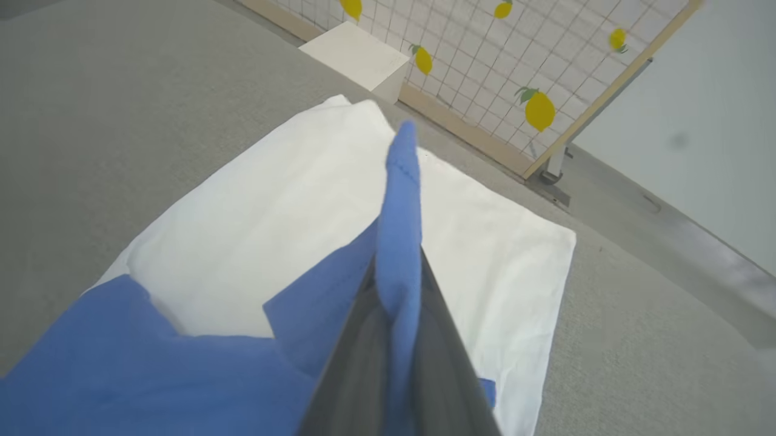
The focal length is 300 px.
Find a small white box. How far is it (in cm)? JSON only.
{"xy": [357, 54], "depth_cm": 79.6}
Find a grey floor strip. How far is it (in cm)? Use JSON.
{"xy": [667, 223], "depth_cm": 100.0}
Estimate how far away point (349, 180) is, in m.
0.301
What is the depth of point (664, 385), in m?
0.280
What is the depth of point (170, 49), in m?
0.344
